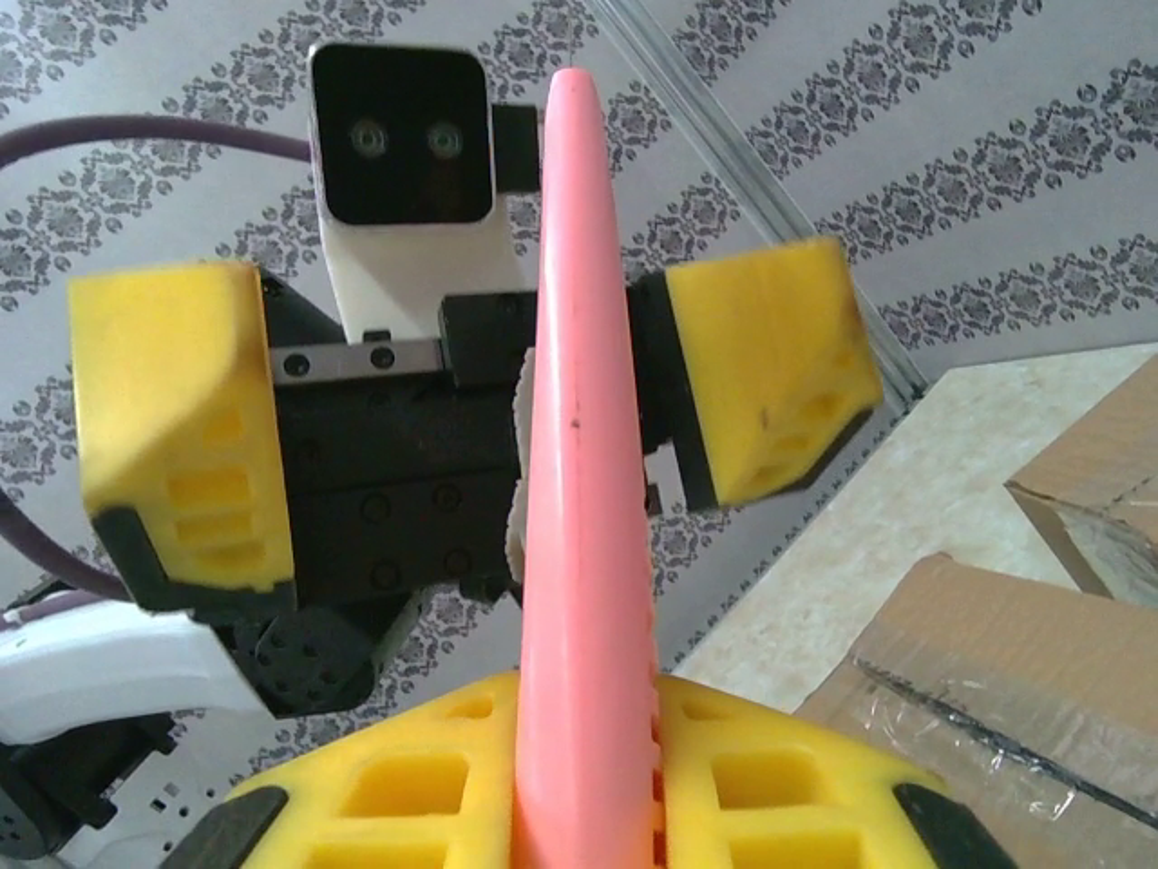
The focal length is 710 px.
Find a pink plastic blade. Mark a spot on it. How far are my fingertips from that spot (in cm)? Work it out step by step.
Where the fingertips would meet: at (584, 711), depth ≈ 9.3 cm
Pink plastic blade: at (585, 752), depth ≈ 6.4 cm
Ahead = object depth − fingertip depth = 6.4 − 9.3 = -2.9 cm
Right of the fingertips ≈ 0.0 cm
Down from the fingertips ≈ -0.7 cm
Straight-line distance = √(ahead² + right² + down²) = √((-2.9)² + 0.0² + (-0.7)²) = 3.0 cm
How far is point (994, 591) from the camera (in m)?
0.305
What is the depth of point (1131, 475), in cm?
30.2
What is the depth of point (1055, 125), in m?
0.567
